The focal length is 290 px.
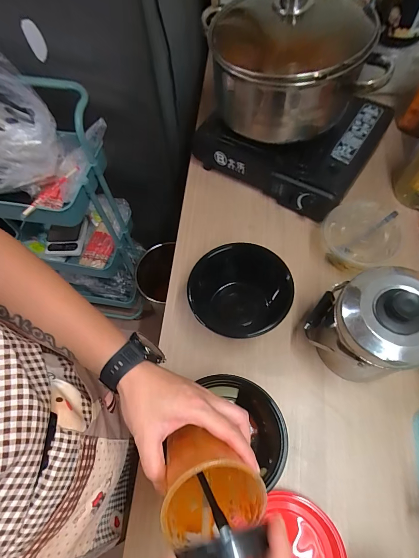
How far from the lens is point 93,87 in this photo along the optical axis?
90.5 centimetres

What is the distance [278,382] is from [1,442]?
38.9 cm

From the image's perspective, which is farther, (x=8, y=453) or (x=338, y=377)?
(x=338, y=377)

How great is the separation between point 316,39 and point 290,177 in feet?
0.704

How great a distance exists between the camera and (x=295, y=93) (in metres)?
0.509

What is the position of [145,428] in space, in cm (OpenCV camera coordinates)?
(-6.0, 14.4, 25.5)

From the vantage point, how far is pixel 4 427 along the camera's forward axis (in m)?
0.223

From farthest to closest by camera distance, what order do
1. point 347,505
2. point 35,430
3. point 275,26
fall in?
point 275,26
point 347,505
point 35,430

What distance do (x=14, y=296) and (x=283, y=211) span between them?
519 millimetres

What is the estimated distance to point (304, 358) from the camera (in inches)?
19.52

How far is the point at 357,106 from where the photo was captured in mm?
638

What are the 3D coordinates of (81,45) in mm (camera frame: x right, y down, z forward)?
(-300, -528, 792)

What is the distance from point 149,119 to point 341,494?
103.1cm

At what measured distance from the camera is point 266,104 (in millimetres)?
541

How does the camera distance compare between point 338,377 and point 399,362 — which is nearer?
point 399,362

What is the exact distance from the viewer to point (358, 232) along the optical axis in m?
0.572

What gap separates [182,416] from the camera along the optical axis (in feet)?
0.840

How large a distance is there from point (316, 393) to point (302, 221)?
0.347m

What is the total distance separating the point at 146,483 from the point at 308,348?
35.3 cm

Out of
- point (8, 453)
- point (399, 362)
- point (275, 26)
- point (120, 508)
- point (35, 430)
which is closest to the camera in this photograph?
point (8, 453)

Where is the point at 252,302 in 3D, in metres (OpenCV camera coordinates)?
(0.082, 0.054, 0.558)

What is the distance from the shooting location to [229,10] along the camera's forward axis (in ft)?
2.018

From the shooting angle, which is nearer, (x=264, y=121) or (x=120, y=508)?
(x=120, y=508)
